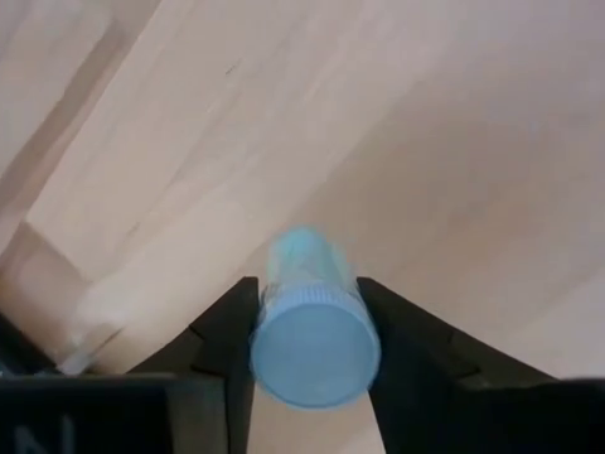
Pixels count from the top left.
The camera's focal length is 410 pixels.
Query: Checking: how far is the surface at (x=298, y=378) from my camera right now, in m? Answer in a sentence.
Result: The camera sees the surface at (x=298, y=378) at a depth of 0.080 metres.
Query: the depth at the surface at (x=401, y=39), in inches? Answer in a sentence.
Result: The surface at (x=401, y=39) sits 5.7 inches from the camera.
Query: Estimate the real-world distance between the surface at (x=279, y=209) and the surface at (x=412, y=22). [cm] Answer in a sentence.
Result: Between the surface at (x=279, y=209) and the surface at (x=412, y=22), the distance is 8.4 centimetres.
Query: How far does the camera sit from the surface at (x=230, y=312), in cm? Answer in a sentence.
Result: From where the picture was taken, the surface at (x=230, y=312) is about 8.3 centimetres away.
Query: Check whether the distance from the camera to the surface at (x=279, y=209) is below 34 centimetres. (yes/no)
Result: yes
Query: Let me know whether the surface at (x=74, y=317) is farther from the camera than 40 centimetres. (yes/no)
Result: no
